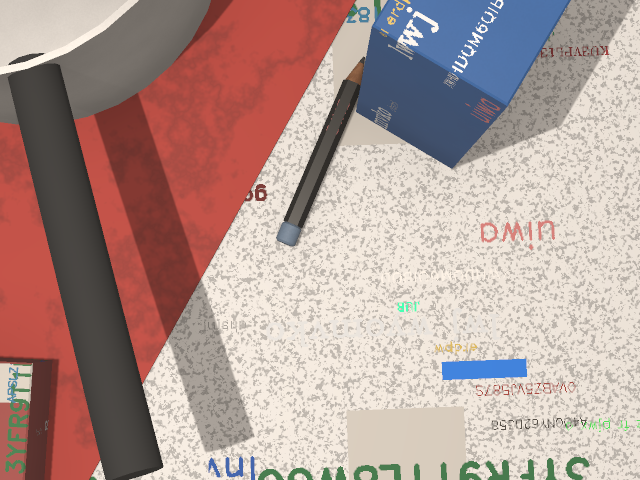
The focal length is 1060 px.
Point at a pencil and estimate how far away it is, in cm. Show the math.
Pixel: (321, 157)
Endpoints: (284, 243), (364, 57)
Span in pixels = √((364 - 284)² + (243 - 57)²) = 202 px
Physical span ≈ 10.3 cm
Depth = focal length · physical span / span in pixels = 1060 · 10.3 / 202 = 54.0 cm
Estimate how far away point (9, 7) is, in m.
0.539
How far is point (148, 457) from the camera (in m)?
0.386
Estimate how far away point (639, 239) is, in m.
0.537
